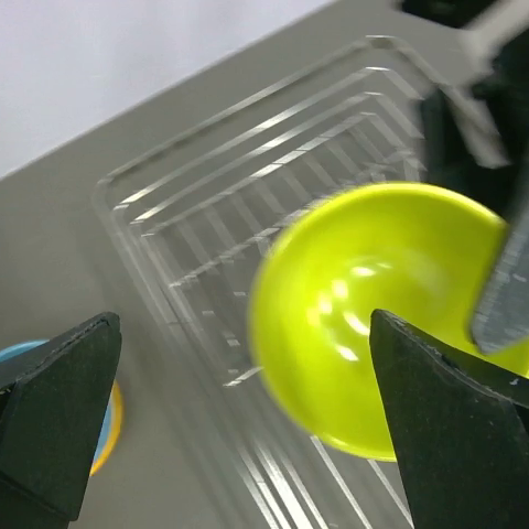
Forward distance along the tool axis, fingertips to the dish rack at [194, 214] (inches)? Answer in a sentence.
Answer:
To be level with the dish rack at [194, 214], the gripper must still advance 10.2 inches.
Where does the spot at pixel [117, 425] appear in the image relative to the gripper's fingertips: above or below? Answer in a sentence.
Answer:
In the image, the spot at pixel [117, 425] is below the gripper's fingertips.
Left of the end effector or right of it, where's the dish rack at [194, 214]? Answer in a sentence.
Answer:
To grasp the dish rack at [194, 214], the jaws have to slide left.
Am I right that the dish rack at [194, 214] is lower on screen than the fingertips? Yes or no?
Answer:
No.
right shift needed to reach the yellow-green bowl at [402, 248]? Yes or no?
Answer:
yes
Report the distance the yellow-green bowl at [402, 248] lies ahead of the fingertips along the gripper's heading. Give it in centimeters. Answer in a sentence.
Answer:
Along the tool axis, the yellow-green bowl at [402, 248] sits beyond the tool tip by 5.5 centimeters.
